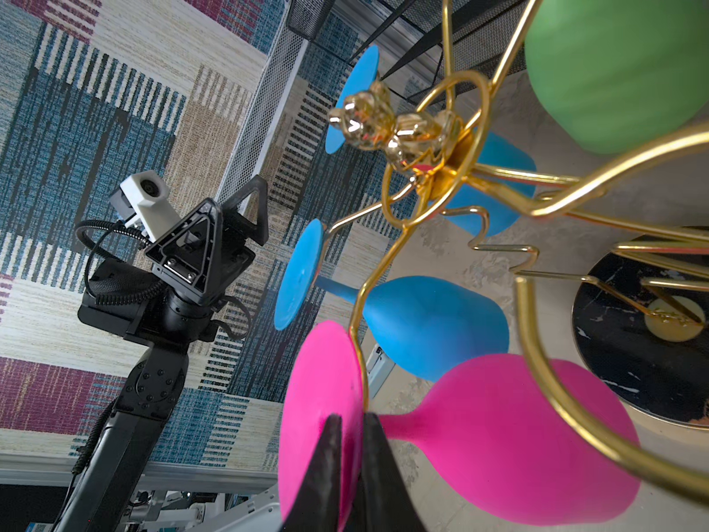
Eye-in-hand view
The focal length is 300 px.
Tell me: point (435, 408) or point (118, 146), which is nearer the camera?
Looking at point (435, 408) and point (118, 146), what sits nearer the lens is point (435, 408).

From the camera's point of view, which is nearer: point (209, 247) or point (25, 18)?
When point (209, 247) and point (25, 18) are compared by distance to the camera, the closer is point (209, 247).

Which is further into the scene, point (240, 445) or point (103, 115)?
Comparing point (240, 445) with point (103, 115), the object at greater depth is point (240, 445).

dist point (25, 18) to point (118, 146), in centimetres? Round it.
The distance separating point (25, 18) and point (118, 146) is roughly 20 cm.

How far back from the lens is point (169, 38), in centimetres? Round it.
Point (169, 38) has a depth from the camera of 53 cm.

